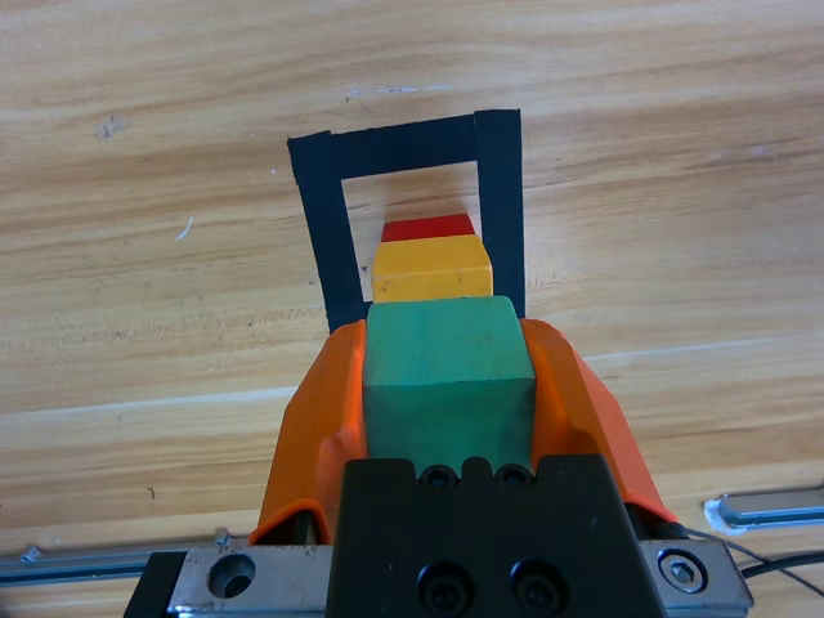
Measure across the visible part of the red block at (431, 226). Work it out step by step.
True size ≈ 4.0 cm
Edge pixels: (383, 231), (471, 223)
Size in pixels = √((471 − 383)² + (231 − 223)²) = 88 px
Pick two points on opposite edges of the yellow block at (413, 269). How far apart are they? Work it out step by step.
True size ≈ 3.9 cm
Edge pixels: (372, 272), (489, 264)
Size in pixels = √((489 − 372)² + (272 − 264)²) = 117 px
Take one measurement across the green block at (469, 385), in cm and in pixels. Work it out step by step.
True size ≈ 3.9 cm
Edge pixels: (363, 385), (533, 385)
Size in pixels = 533 − 363 = 170 px
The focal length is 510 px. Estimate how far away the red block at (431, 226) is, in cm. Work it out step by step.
Depth = focal length × true size ÷ size in pixels = 510 × 4.0 ÷ 88 = 23.2 cm
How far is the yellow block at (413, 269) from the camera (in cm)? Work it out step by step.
Depth = focal length × true size ÷ size in pixels = 510 × 3.9 ÷ 117 = 17.0 cm
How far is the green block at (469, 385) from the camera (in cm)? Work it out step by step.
Depth = focal length × true size ÷ size in pixels = 510 × 3.9 ÷ 170 = 11.7 cm
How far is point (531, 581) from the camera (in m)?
0.065
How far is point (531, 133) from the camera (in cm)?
22.1
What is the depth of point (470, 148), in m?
0.224
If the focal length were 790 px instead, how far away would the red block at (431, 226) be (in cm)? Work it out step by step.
Depth = focal length × true size ÷ size in pixels = 790 × 4.0 ÷ 88 = 35.9 cm
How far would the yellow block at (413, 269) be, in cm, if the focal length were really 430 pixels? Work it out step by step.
Depth = focal length × true size ÷ size in pixels = 430 × 3.9 ÷ 117 = 14.3 cm
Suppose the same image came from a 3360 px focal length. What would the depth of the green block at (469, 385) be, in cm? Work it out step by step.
Depth = focal length × true size ÷ size in pixels = 3360 × 3.9 ÷ 170 = 77.1 cm
